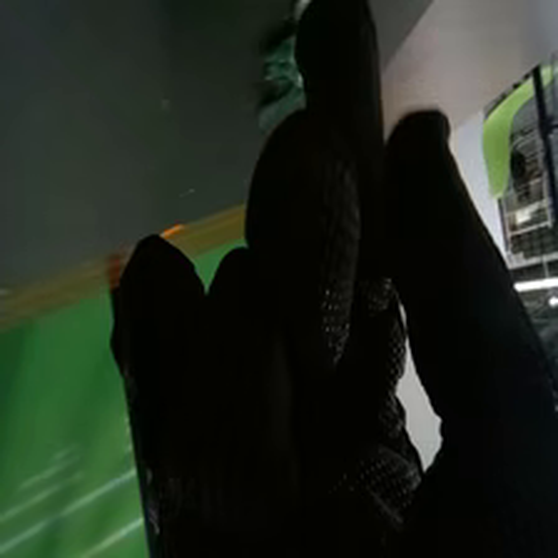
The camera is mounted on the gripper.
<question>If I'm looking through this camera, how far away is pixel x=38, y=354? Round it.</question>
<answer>109 cm</answer>
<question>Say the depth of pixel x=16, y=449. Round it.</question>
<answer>105 cm</answer>
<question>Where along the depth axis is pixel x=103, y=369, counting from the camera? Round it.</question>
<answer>117 cm</answer>
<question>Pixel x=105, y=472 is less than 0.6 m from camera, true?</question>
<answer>no</answer>
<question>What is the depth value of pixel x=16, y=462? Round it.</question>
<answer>105 cm</answer>
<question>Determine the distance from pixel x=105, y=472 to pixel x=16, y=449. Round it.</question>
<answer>30 cm</answer>
